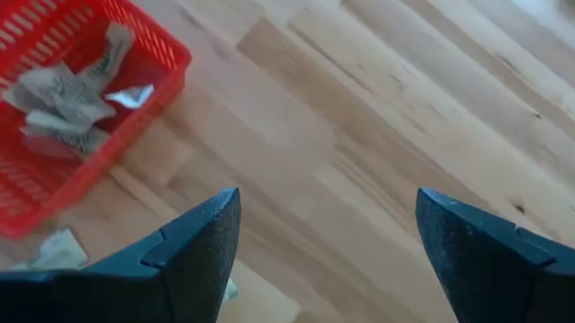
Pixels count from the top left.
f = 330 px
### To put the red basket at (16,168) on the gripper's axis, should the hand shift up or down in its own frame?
down

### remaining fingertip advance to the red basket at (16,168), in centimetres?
11.2 cm

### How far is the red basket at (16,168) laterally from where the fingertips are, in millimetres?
215 mm left

